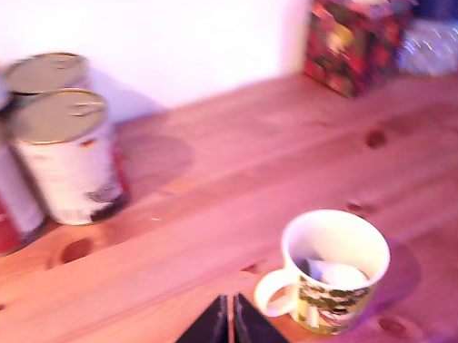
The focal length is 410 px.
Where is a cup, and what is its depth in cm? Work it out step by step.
Location: (335, 236)
Edges: (299, 323), (353, 214)
Apparent size = √((353 - 299)² + (323 - 214)²) = 122 px
Real size ≈ 10.5 cm
Distance from the camera = focal length · real size / apparent size = 410 · 10.5 / 122 = 35.3 cm
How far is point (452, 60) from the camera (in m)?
0.67
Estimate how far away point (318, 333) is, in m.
0.36
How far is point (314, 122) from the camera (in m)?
0.60
